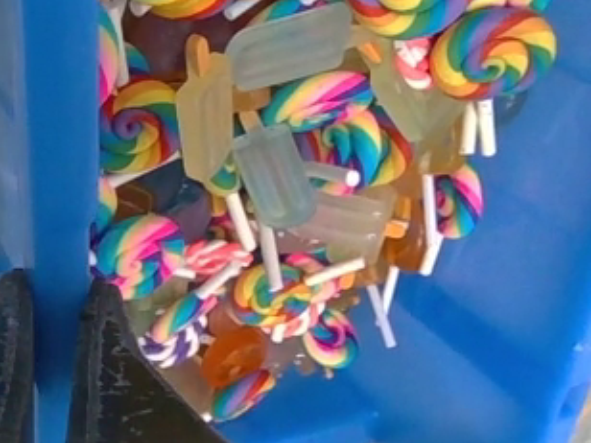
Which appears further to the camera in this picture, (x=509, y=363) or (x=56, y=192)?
(x=509, y=363)

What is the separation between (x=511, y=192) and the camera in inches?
9.75

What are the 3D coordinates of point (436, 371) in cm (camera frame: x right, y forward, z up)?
(4.3, 28.2, -4.8)

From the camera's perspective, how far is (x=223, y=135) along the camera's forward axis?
195 millimetres

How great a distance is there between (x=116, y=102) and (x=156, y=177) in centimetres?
2.6

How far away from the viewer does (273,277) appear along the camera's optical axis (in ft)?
0.78

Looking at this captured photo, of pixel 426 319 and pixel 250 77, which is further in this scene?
pixel 426 319

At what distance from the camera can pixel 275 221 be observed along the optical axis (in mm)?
214

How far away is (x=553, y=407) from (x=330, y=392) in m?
0.08

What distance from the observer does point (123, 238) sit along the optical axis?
198 mm

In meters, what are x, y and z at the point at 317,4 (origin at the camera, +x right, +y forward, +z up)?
(0.004, 0.195, 0.050)

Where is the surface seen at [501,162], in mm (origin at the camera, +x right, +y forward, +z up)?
(55, 247, 17)

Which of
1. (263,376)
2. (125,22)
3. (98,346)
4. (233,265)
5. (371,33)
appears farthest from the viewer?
(263,376)

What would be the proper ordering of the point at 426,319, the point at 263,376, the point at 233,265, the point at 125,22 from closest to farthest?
the point at 125,22
the point at 233,265
the point at 263,376
the point at 426,319

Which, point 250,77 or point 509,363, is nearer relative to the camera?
point 250,77

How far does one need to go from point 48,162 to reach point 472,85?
0.13m

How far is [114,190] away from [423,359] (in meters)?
0.13

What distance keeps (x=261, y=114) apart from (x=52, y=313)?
0.323 feet

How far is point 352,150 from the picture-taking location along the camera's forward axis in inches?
8.79

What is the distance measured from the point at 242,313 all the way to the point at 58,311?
0.13 m

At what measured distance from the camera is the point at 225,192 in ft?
0.68

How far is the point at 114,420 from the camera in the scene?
0.08 meters

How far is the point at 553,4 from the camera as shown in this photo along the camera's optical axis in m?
0.23
